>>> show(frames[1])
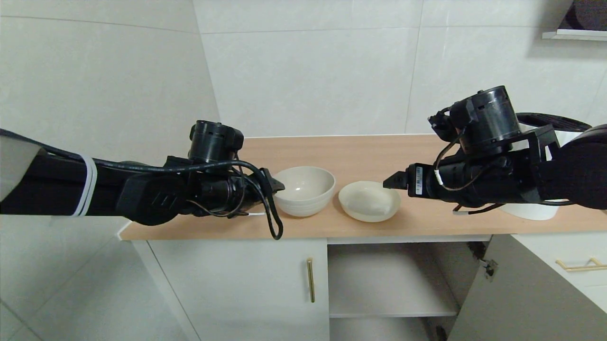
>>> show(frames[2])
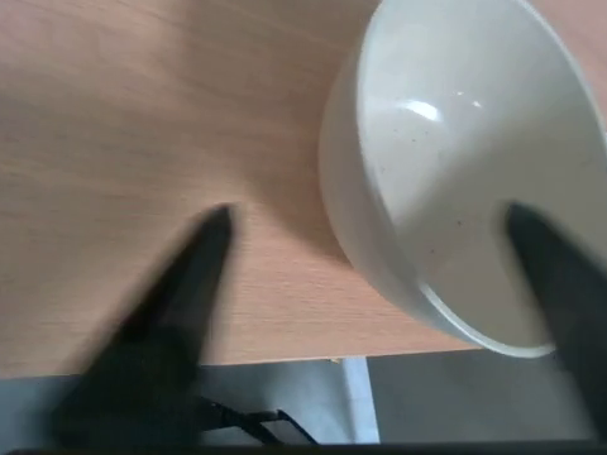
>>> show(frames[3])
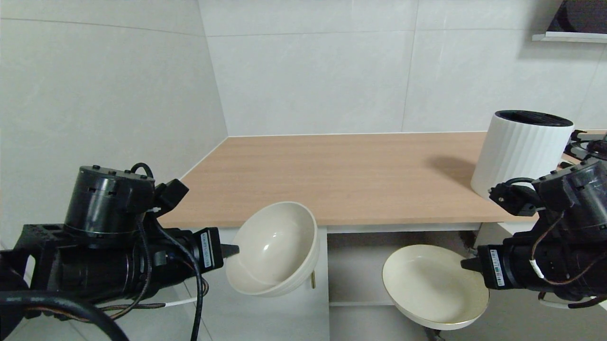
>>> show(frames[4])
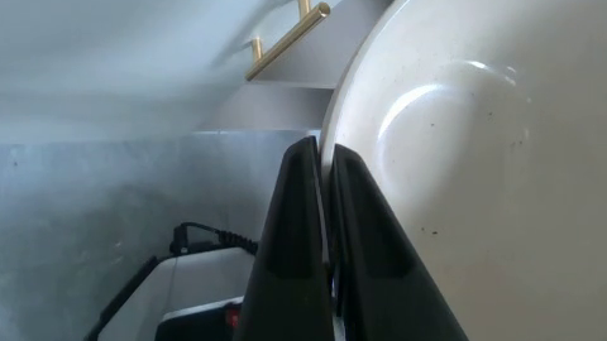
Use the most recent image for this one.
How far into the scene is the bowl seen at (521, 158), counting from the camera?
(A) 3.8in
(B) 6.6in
(B)
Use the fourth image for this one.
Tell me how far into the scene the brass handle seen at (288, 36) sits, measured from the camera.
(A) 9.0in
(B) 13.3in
(B)
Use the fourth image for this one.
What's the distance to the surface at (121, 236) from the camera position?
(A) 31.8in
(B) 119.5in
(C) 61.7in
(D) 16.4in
(A)
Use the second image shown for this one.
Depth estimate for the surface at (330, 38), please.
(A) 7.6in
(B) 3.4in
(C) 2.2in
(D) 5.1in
(A)
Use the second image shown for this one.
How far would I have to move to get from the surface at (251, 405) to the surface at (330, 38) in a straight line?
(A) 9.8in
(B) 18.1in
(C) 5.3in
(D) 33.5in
(D)
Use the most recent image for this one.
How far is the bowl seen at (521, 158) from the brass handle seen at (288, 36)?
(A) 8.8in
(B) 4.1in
(A)
